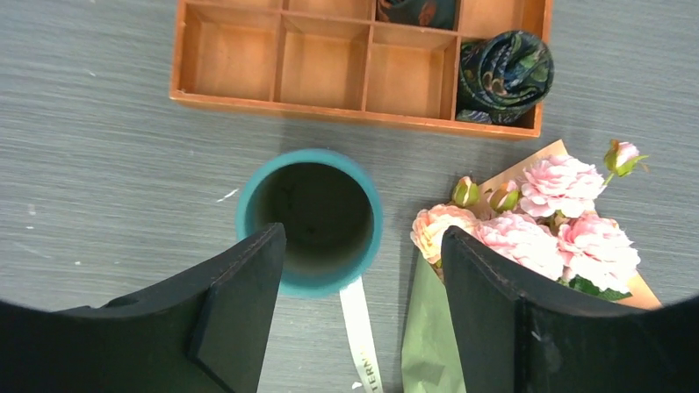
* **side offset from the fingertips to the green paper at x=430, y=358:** right by 64 mm
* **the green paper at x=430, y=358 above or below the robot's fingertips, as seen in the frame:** below
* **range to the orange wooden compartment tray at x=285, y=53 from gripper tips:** 288 mm
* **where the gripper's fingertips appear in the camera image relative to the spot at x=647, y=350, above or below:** above
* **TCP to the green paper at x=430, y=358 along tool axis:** 25 mm
